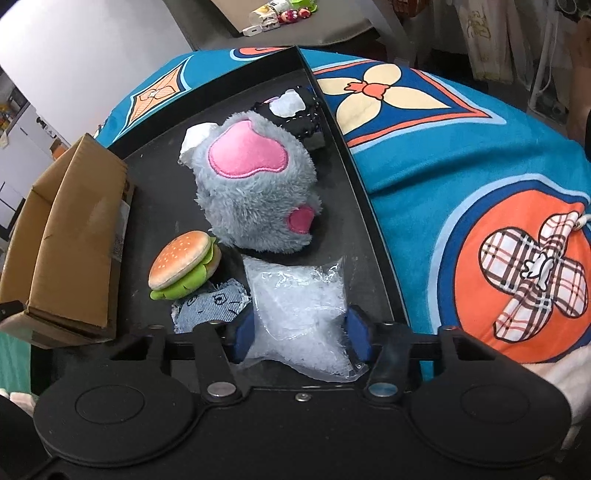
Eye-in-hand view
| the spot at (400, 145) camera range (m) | 0.202 |
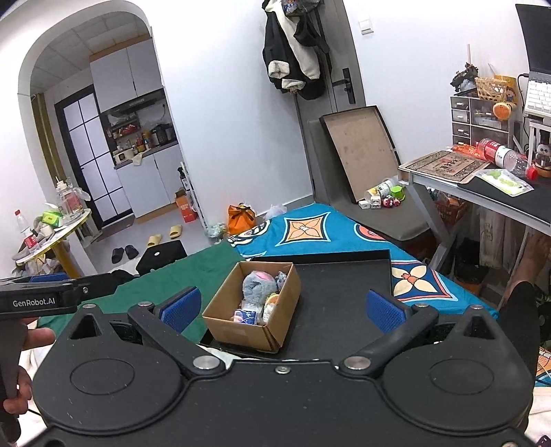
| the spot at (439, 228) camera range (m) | 0.760 |
